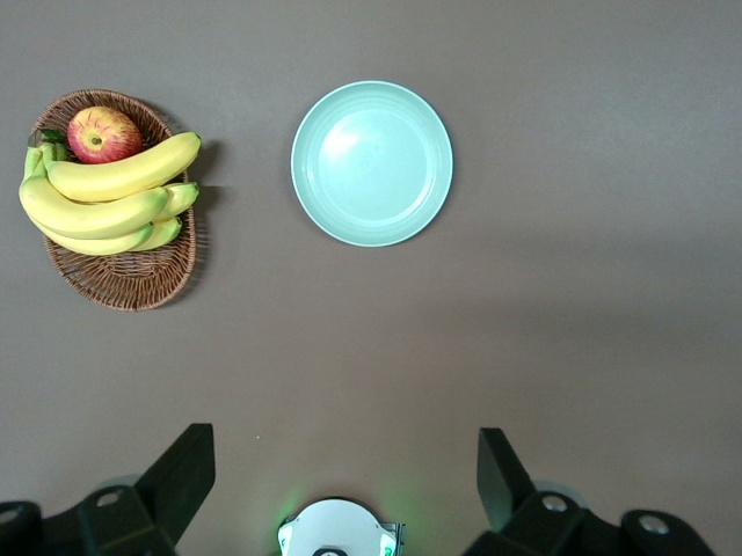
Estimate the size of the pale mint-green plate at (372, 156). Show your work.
Physical size: about 19.7 cm
Edges: (371, 81), (371, 246)
Size in the image = 246 - 81 = 165 px
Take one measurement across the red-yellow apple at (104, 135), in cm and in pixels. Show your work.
Physical size: about 6.2 cm
Edges: (104, 107), (104, 162)
Size in the image = 162 - 107 = 55 px
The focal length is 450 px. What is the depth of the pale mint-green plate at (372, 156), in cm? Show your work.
Depth = focal length * physical size / size in the image = 450 * 19.7 / 165 = 53.7 cm
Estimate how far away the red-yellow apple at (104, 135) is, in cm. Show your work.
Depth = focal length * physical size / size in the image = 450 * 6.2 / 55 = 50.7 cm
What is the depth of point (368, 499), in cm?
70.1
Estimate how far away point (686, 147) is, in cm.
55.2
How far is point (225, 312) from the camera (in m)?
0.632
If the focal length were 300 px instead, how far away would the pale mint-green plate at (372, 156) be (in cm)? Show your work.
Depth = focal length * physical size / size in the image = 300 * 19.7 / 165 = 35.8 cm
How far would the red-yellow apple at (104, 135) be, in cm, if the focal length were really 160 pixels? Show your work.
Depth = focal length * physical size / size in the image = 160 * 6.2 / 55 = 18.0 cm
